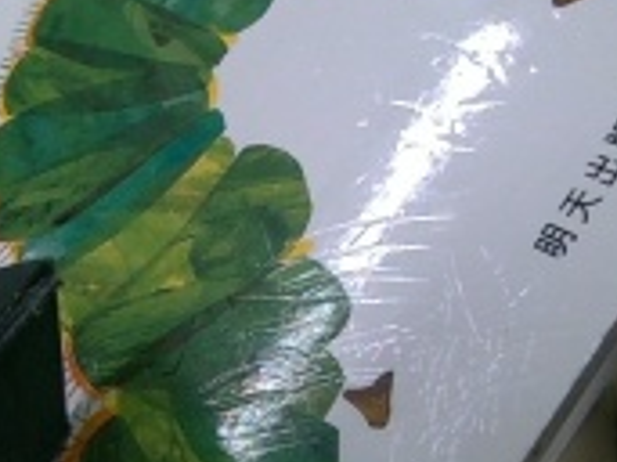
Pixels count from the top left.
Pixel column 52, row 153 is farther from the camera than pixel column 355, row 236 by 2.2 cm.
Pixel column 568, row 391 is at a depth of 8.0 cm.
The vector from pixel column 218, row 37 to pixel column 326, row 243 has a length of 3.9 cm.
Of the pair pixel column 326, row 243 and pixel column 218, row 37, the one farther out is pixel column 218, row 37.
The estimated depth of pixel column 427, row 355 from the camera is 8.4 cm.
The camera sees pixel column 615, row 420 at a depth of 9.8 cm.
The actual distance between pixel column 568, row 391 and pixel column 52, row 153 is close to 7.8 cm.
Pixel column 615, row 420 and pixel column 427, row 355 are 3.1 cm apart.
